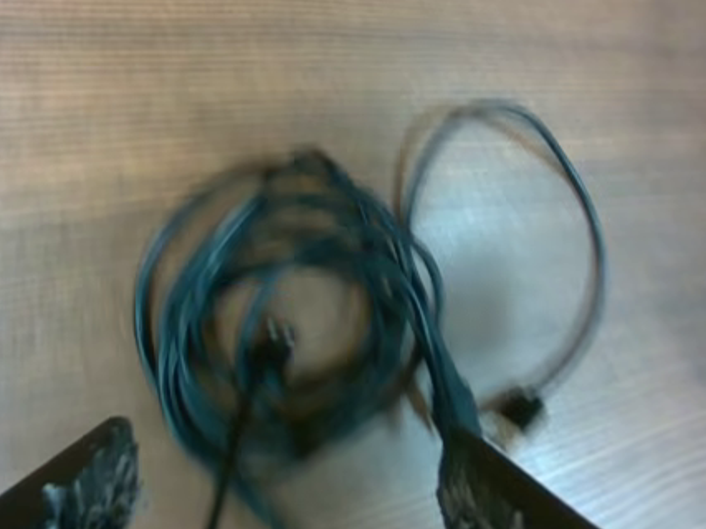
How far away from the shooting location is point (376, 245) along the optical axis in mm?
211

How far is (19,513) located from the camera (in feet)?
0.188

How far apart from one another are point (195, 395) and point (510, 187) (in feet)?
0.528

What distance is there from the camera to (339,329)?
20.9cm

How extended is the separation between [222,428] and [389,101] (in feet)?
0.456

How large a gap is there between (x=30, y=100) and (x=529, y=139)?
20.2cm

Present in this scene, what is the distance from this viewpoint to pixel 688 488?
33.2 centimetres

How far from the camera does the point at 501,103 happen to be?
24.1 cm

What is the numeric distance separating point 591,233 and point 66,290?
9.31 inches

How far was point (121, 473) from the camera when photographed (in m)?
0.083

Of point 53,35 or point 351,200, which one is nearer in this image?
point 53,35

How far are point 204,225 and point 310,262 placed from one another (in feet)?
0.138

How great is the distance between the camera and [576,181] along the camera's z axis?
0.267 metres

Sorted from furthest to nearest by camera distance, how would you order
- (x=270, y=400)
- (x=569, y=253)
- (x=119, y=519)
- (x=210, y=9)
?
(x=569, y=253) → (x=270, y=400) → (x=210, y=9) → (x=119, y=519)

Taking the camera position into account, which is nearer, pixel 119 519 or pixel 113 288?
pixel 119 519

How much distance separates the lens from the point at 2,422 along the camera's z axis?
0.153m

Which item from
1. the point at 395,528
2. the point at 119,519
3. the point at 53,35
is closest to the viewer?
the point at 119,519

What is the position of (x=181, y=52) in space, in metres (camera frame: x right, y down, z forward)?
(-0.057, -0.071, 0.172)

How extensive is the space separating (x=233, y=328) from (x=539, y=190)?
0.155 metres

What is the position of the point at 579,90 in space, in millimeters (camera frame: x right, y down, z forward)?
(106, -82, 264)

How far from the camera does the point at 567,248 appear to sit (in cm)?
26.8

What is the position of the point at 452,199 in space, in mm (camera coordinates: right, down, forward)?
(41, -28, 231)
